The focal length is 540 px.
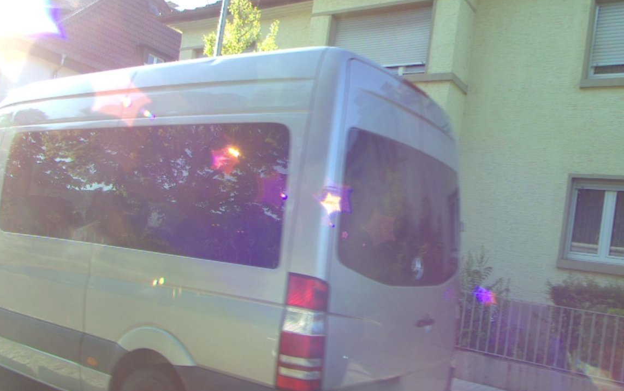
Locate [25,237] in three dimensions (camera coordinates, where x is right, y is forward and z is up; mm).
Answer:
(-2085, 4270, -317)

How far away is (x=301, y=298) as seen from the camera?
2.69 meters

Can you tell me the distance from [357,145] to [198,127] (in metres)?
1.09

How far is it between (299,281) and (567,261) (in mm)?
7689

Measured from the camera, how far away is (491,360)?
6.39m

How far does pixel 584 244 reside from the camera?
29.9ft

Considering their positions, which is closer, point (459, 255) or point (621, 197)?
point (459, 255)

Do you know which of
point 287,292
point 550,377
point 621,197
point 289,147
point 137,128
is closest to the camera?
point 287,292

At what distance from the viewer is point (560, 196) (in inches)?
355

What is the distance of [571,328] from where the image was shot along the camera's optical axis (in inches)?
246

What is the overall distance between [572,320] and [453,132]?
3998 millimetres

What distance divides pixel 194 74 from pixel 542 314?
7503 mm

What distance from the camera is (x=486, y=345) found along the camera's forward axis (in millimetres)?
6815

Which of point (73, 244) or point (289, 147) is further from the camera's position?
point (73, 244)

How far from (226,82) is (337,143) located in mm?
917

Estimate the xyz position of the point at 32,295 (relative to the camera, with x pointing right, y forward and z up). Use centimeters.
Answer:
(-201, 416, -71)

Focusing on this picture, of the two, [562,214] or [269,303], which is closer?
[269,303]

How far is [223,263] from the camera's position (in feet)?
9.65

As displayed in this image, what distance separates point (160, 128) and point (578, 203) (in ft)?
26.5

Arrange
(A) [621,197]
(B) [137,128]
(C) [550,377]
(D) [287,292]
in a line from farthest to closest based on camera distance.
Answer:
(A) [621,197], (C) [550,377], (B) [137,128], (D) [287,292]

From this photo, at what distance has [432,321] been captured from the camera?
348cm

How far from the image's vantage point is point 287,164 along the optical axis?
114 inches

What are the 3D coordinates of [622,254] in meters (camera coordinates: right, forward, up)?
(5.33, 8.63, -0.94)
